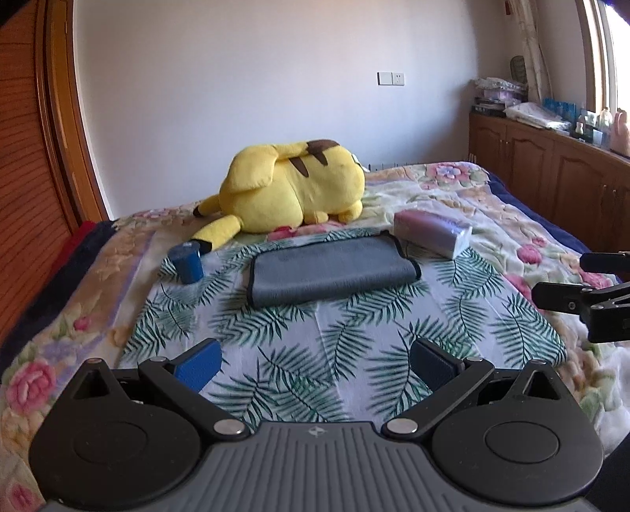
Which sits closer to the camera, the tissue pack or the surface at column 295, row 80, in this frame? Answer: That would be the tissue pack.
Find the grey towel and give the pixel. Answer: column 329, row 271
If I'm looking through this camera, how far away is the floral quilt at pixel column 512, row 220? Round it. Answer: That's 70 centimetres.
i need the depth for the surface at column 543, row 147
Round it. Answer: Roughly 105 centimetres from the viewpoint.
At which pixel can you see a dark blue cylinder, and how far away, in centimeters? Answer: column 188, row 262, 51 centimetres
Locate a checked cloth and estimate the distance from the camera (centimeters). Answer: This image doesn't seem to have a checked cloth in it.
